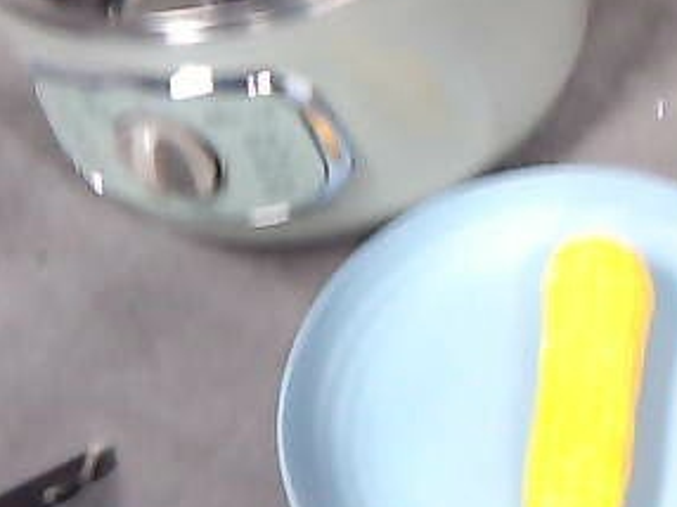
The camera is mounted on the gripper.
What is the distance between the camera and the sage-green steamer at pixel x=410, y=58?
=> approximately 15.0 inches
What is the distance between the camera and the spot at pixel x=363, y=273?
=> approximately 16.9 inches
What is the distance between the camera and the spot at pixel x=114, y=240?
=> approximately 19.9 inches
What is the distance between the camera and the light-blue plate at pixel x=391, y=415?
=> approximately 15.9 inches
What is the distance between the camera and the yellow corn at pixel x=588, y=370?
=> approximately 14.0 inches
